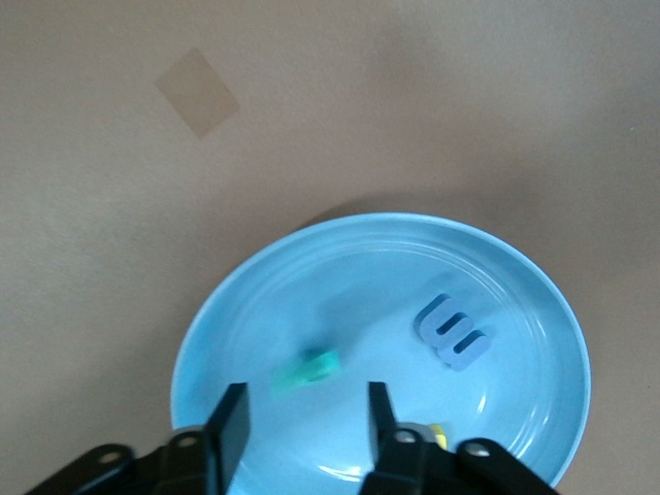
Does the spot at pixel [289, 310] or the spot at pixel [418, 22] sit farther from the camera?
Answer:
The spot at pixel [289, 310].
Find the depth of the spot at pixel [569, 202]. A rough figure will do.
Answer:
About 19 centimeters.
Camera distance of the blue plate located at [382, 258]? A rough figure will do.
Answer:
About 19 centimeters.
Please estimate how far the blue plate located at [382, 258] lies from the spot at pixel [124, 288]. A rough figure will do.
Answer:
About 12 centimeters.
distance from camera to the spot at pixel [124, 288]? A rough figure will do.
Answer:
About 19 centimeters.
Can you tell how far the spot at pixel [615, 296] is from the camera? A rough figure will do.
Answer:
About 20 centimeters.
What distance separates the spot at pixel [579, 376] from the camera? A rough figure will do.
Answer:
About 19 centimeters.
Taking depth into account, what's the distance between the spot at pixel [289, 310] and the spot at pixel [579, 376]? A rough figure will do.
Answer:
About 14 centimeters.
